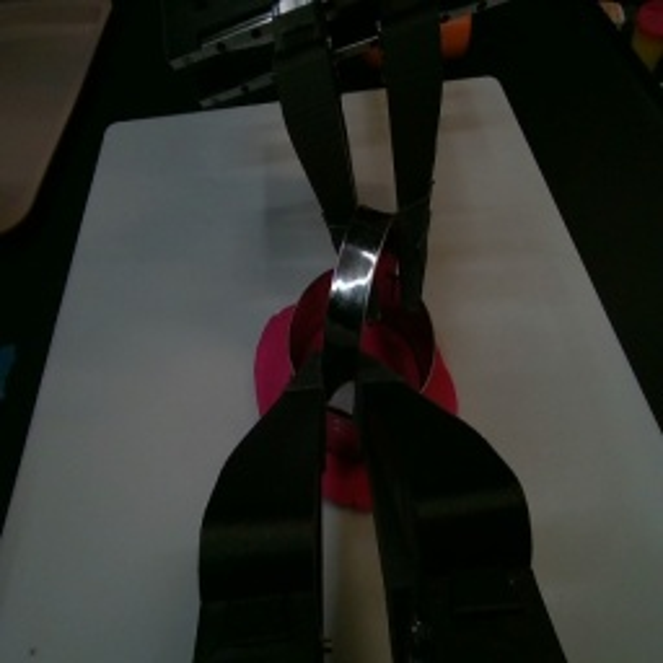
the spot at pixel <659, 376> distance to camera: 0.188 m
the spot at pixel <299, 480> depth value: 0.083 m
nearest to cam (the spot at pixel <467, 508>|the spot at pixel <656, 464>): the spot at pixel <467, 508>
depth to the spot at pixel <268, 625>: 0.067 m
